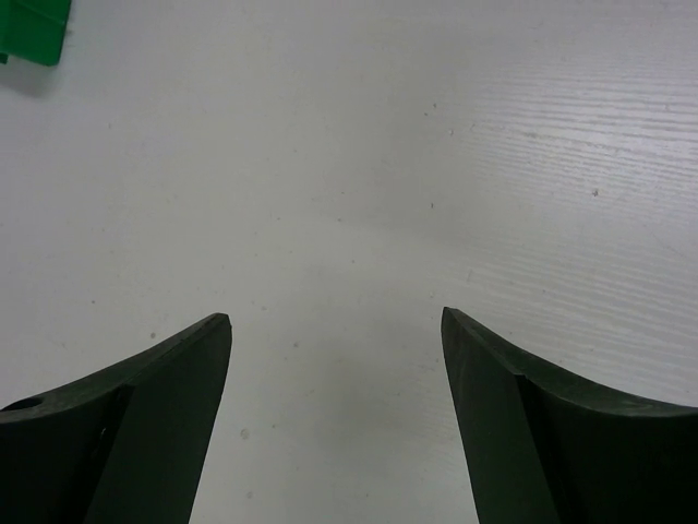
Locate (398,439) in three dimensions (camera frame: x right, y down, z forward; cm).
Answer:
(3.0, 11.0, 27.2)

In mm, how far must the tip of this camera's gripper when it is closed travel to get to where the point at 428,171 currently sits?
141

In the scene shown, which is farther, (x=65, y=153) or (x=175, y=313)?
(x=65, y=153)

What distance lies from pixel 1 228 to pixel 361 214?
0.364 meters

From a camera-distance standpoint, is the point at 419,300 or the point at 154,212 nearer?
the point at 419,300

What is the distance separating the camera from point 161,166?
0.330 metres

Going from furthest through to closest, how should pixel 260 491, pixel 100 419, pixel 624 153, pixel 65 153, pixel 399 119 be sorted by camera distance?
pixel 65 153 → pixel 260 491 → pixel 399 119 → pixel 624 153 → pixel 100 419

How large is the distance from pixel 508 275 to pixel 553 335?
0.041 metres

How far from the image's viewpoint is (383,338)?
0.895ft

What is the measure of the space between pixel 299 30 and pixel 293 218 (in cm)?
12.4

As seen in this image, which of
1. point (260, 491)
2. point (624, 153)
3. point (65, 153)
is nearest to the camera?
point (624, 153)

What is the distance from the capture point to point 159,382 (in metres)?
0.093

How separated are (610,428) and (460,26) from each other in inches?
9.87

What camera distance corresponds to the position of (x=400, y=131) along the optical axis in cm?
26.1

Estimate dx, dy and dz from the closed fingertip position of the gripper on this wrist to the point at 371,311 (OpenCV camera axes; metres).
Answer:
(0.018, 0.010, 0.126)

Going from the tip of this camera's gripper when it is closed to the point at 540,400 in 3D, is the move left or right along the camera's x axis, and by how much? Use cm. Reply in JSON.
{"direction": "right", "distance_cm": 3.8}

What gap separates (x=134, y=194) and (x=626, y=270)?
0.342 m

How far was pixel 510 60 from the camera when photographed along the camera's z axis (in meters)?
0.237

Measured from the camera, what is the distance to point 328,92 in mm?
277

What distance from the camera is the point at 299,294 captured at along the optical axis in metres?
0.292

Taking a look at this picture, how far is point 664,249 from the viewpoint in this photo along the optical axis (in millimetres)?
215

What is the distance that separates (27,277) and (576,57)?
46.9 centimetres

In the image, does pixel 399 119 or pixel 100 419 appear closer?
pixel 100 419

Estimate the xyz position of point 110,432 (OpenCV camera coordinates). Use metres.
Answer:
(-0.042, 0.030, 0.075)

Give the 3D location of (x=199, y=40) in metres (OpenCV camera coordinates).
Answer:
(-0.111, -0.163, 0.311)

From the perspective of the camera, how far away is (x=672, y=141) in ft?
0.697

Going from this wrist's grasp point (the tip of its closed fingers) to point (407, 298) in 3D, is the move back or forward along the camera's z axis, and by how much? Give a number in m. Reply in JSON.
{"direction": "forward", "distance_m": 0.117}
